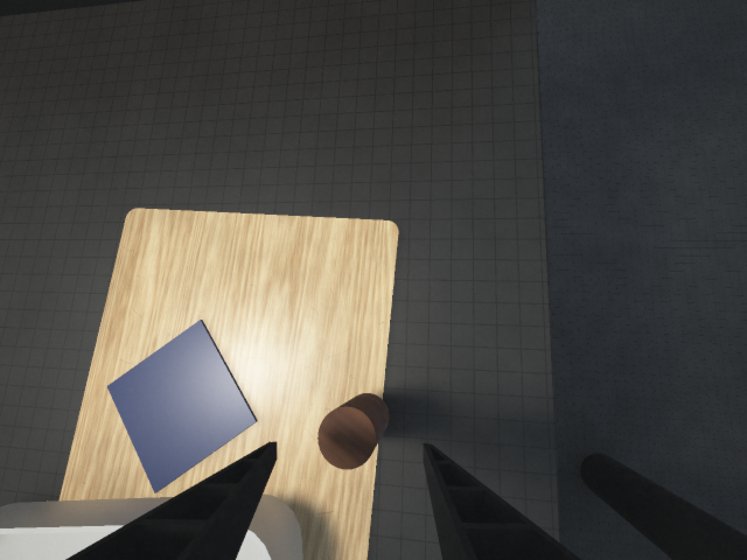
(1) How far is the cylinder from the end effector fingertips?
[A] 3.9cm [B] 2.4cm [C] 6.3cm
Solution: [B] 2.4cm
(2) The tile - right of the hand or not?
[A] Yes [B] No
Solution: [B] No
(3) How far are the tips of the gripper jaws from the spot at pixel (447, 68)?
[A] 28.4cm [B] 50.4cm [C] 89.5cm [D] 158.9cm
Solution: [A] 28.4cm
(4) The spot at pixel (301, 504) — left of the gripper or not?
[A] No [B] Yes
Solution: [B] Yes
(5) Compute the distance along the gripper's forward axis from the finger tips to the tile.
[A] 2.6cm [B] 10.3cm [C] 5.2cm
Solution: [B] 10.3cm
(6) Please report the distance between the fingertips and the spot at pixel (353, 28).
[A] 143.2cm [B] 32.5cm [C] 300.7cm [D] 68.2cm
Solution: [B] 32.5cm
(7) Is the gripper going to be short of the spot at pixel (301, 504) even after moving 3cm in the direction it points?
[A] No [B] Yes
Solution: [B] Yes
